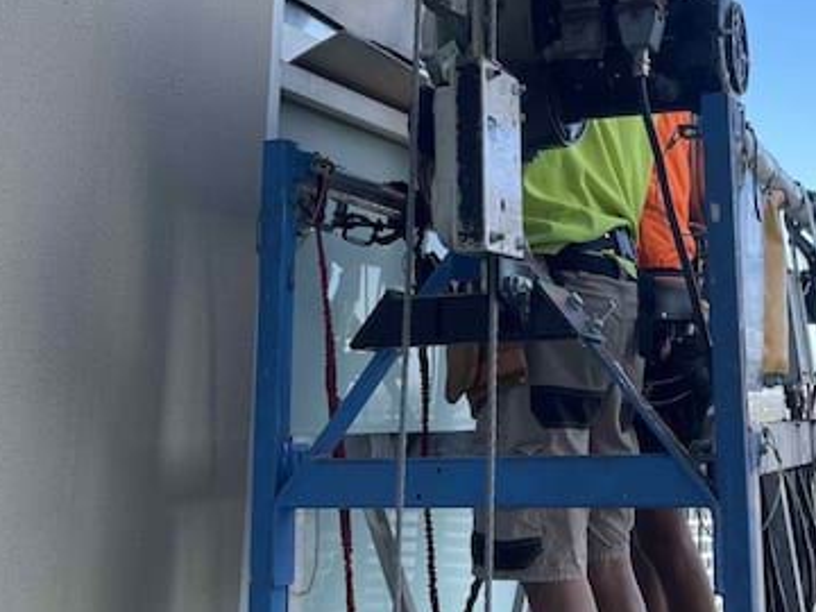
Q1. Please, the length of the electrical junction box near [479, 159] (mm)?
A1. roughly 261 mm

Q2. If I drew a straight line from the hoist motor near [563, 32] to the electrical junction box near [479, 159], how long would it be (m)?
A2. roughly 0.317 m

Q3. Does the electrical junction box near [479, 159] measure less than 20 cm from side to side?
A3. yes

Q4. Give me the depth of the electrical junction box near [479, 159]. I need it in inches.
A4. roughly 76.3 in

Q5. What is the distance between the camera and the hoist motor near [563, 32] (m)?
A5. roughly 2.173 m

